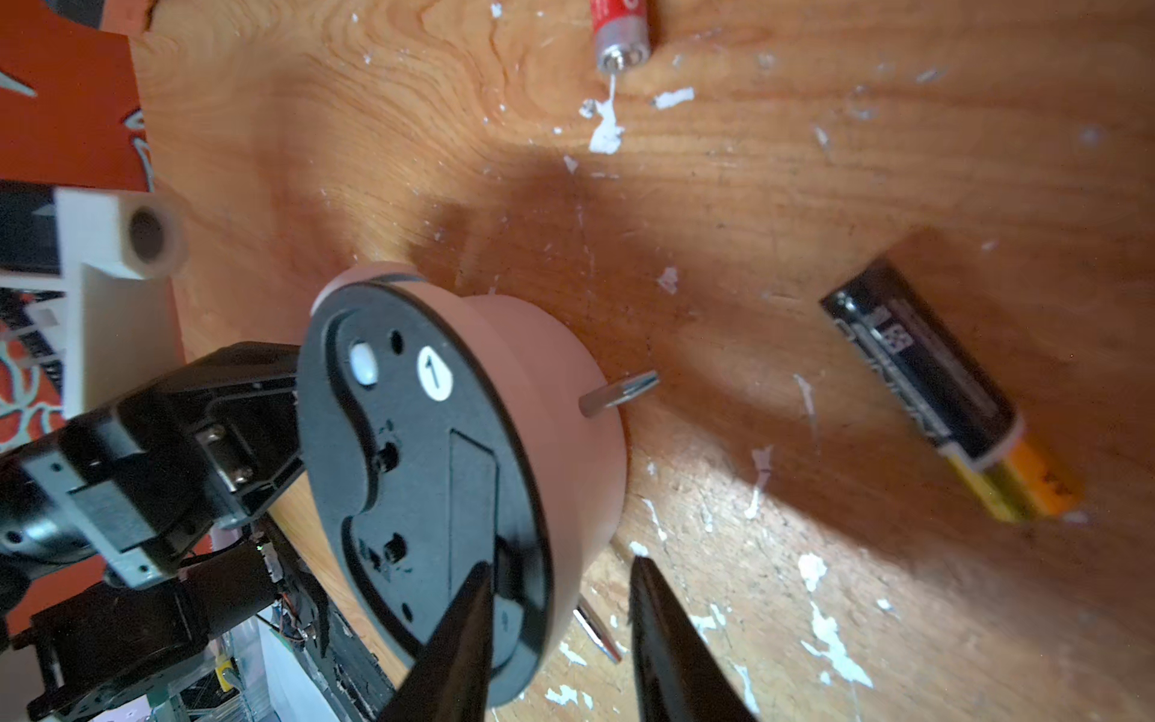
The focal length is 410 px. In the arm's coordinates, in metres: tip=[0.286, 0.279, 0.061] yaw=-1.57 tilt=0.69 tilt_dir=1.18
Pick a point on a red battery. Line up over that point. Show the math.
Red battery: pixel (615, 46)
Spot straight below the gripper: (567, 583)
Offset right in the picture: about -0.009 m (measured parallel to the ground, though from here the point appears right of the landing spot)
Offset up in the picture: about 0.117 m
Picture right, in the arm's axes = (cos(yaw), sin(yaw)) = (cos(-1.57), sin(-1.57)) = (0.001, -1.000)
Picture up, in the arm's axes = (-sin(yaw), cos(yaw)) = (1.000, 0.001)
Move = offset right * picture right + offset up * picture up = -0.009 * (0.001, -1.000) + 0.117 * (1.000, 0.001) = (0.117, 0.009) m
Goal = tip + move = (0.286, 0.279) + (0.117, 0.009) = (0.403, 0.288) m
Distance to move = sqrt(0.117^2 + 0.009^2) = 0.117 m
Lined up before moving (within 0.02 m)? 0.117 >= 0.02, so no
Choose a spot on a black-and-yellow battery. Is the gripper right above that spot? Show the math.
Black-and-yellow battery: pixel (960, 410)
Spot straight below the gripper: (567, 583)
Offset right in the picture: about 0.063 m
Offset up in the picture: about 0.046 m
Picture right, in the arm's axes = (cos(yaw), sin(yaw)) = (cos(-1.57), sin(-1.57)) = (0.001, -1.000)
Picture up, in the arm's axes = (-sin(yaw), cos(yaw)) = (1.000, 0.001)
Move = offset right * picture right + offset up * picture up = 0.063 * (0.001, -1.000) + 0.046 * (1.000, 0.001) = (0.046, -0.063) m
Goal = tip + move = (0.286, 0.279) + (0.046, -0.063) = (0.332, 0.216) m
Distance to move = sqrt(0.046^2 + (-0.063)^2) = 0.078 m
Lined up (within 0.02 m)? 0.078 >= 0.02, so no
